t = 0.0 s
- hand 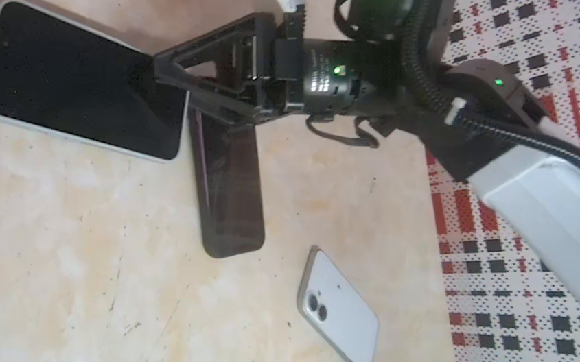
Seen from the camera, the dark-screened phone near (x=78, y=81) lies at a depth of 30 cm.
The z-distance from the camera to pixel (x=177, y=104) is 38 cm.
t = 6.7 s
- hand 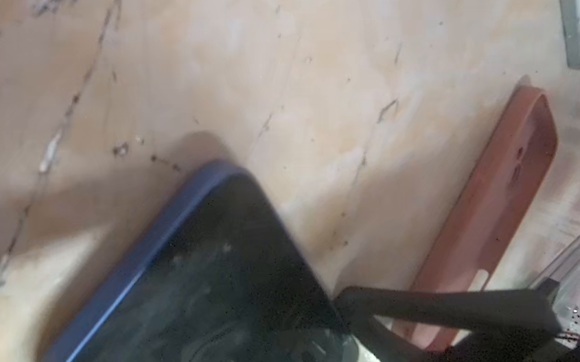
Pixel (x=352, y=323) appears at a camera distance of 20 cm.
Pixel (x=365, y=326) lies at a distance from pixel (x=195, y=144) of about 12 cm.
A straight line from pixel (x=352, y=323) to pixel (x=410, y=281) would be 6 cm long.
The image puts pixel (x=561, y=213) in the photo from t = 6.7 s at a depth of 46 cm.
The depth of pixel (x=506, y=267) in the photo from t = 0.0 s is 82 cm.
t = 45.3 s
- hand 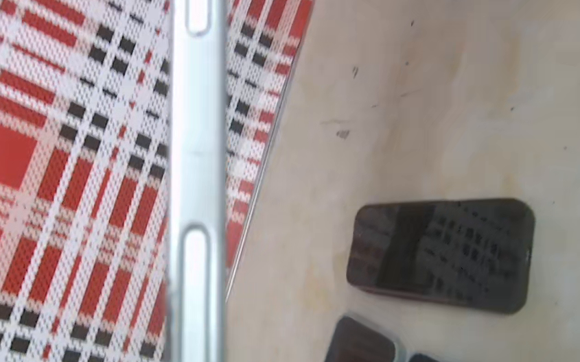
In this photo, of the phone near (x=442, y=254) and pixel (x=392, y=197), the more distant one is pixel (x=392, y=197).
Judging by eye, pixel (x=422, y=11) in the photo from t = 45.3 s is 51 cm from the camera.
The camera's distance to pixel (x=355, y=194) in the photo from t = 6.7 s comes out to 18 cm.
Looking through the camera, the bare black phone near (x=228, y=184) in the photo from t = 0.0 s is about 41 cm away.
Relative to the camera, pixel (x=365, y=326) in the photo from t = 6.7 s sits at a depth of 20 cm.
